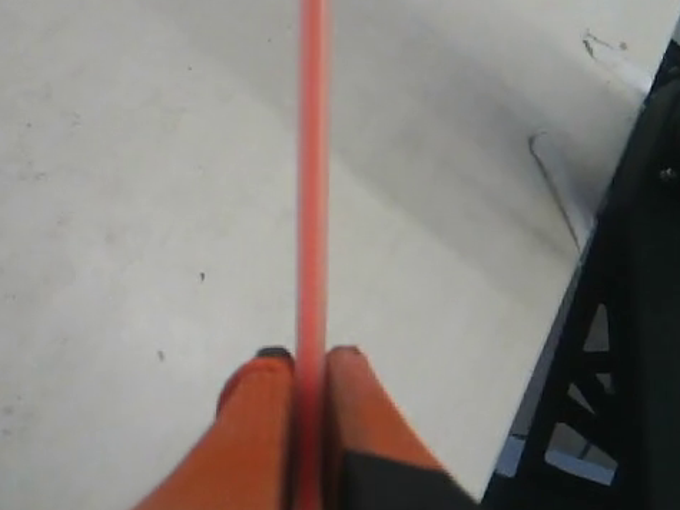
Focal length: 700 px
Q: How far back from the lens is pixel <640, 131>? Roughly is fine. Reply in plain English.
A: The camera is separated from pixel <640, 131> by 0.39 meters.
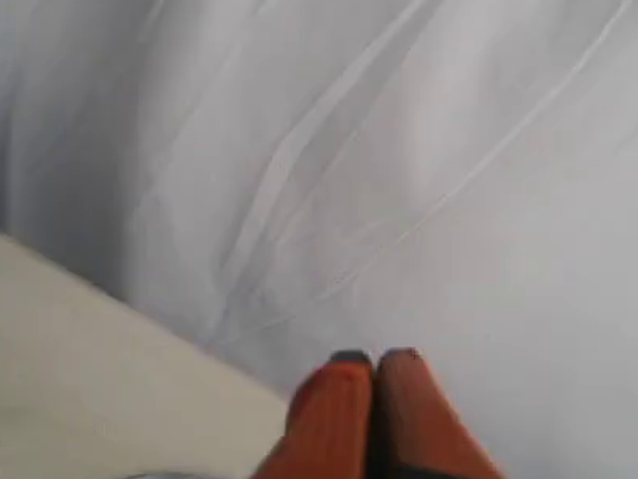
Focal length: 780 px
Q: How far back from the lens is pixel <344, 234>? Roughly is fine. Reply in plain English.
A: The camera is separated from pixel <344, 234> by 0.84 meters.
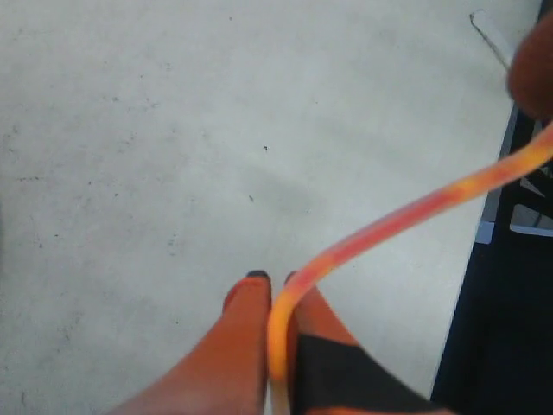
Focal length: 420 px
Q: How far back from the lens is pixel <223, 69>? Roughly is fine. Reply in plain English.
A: The camera is separated from pixel <223, 69> by 0.28 meters.
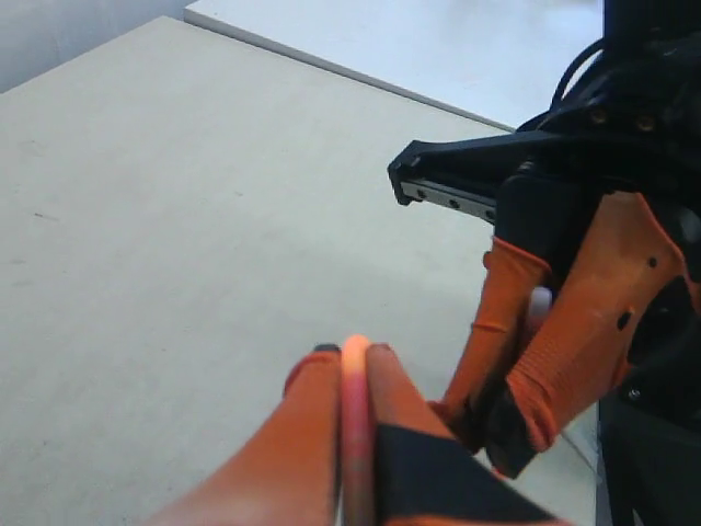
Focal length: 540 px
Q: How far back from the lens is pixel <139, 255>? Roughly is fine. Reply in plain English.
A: The camera is separated from pixel <139, 255> by 0.41 meters.
